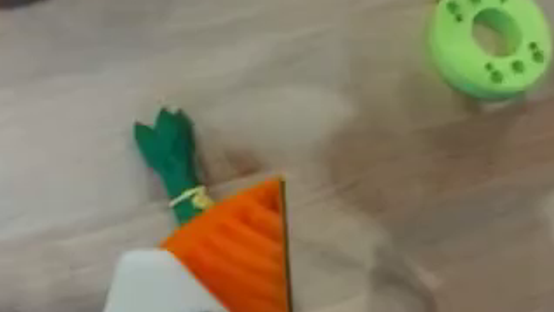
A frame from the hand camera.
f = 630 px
I'm wondering how far the surface at (39, 223) is from the slim dark-green vegetable at (171, 161).
=> 8.4 cm.
quick q: the surface at (307, 293) under 100 cm from the cam? Answer yes or no.
=> Yes.
Range to the slim dark-green vegetable at (171, 161)?
=> 37.0 cm.
How long would a straight line from the surface at (61, 227) to the surface at (307, 293) be?
=> 15.0 cm.
Which is nearer to us in this shot, the surface at (380, 136) or the surface at (39, 223)?
=> The surface at (39, 223).
Would the surface at (61, 227) be farther from the viewpoint than the surface at (544, 164)? Answer yes or no.
=> No.
Depth estimate for the surface at (539, 14), please.
=> 45.5 cm.
Is the surface at (331, 164) less than 80 cm away from where the picture was taken? Answer yes or no.
=> Yes.
